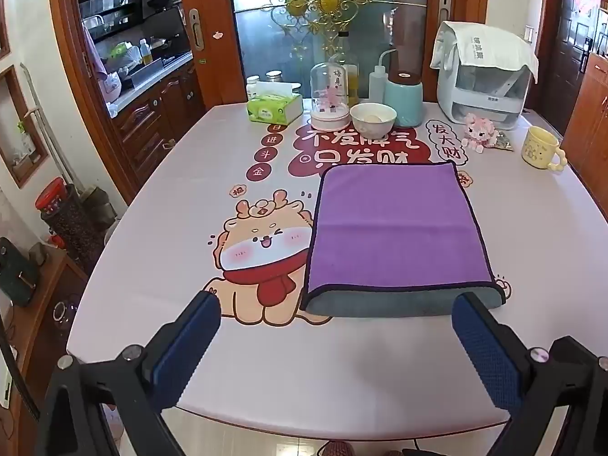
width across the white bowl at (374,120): 9.7cm
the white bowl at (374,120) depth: 65.8cm
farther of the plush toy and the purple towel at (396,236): The plush toy
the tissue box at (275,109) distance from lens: 70.2cm
